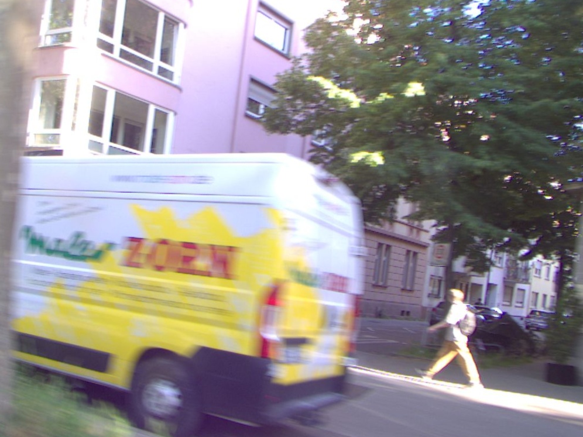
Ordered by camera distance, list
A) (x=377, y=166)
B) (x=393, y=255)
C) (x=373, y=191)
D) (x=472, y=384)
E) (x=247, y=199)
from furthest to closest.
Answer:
1. (x=393, y=255)
2. (x=373, y=191)
3. (x=377, y=166)
4. (x=472, y=384)
5. (x=247, y=199)

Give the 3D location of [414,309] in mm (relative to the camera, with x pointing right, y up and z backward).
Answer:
(7112, -5269, -35293)

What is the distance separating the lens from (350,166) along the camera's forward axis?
13948 millimetres

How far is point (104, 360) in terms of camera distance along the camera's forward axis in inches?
194

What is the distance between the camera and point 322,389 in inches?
214

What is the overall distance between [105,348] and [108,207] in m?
1.28

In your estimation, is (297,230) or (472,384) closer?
(297,230)

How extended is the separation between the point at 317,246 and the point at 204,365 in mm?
1424

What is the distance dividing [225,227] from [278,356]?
3.59ft

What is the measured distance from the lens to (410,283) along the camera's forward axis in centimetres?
3516

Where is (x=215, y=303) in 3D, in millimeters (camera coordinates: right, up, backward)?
(-615, -664, -4595)

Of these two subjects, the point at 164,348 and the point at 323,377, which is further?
the point at 323,377

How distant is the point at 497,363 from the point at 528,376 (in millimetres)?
2043

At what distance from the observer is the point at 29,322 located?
5394 millimetres

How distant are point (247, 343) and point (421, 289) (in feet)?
107

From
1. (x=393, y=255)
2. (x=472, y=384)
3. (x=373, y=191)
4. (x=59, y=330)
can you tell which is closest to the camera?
(x=59, y=330)

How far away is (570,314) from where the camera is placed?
13.5 metres

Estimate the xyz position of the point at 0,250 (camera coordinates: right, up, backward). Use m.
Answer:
(-1.77, -0.18, -3.31)

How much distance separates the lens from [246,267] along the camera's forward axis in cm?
457

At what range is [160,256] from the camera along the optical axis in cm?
488

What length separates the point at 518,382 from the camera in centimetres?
1277

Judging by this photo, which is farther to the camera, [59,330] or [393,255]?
[393,255]

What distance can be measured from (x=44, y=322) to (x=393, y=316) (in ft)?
95.9
